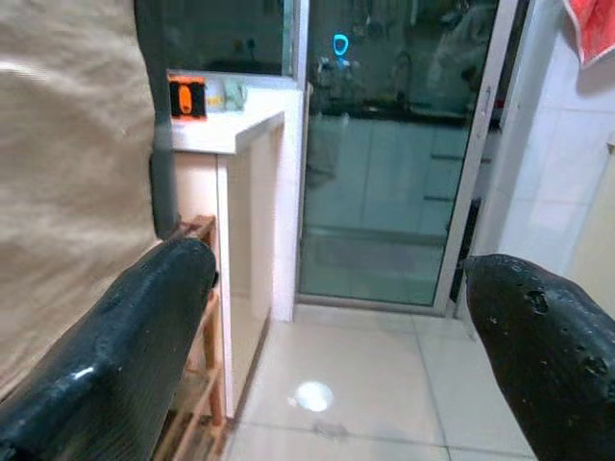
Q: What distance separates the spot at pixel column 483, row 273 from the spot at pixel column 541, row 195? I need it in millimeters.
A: about 1176mm
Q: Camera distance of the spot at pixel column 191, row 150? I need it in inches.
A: about 26.7in
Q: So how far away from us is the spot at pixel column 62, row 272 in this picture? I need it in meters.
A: about 0.345m
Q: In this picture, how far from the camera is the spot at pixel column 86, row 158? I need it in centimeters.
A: about 36.5cm
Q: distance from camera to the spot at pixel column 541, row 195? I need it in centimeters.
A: about 108.5cm
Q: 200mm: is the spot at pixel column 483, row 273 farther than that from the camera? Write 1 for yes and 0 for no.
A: 0
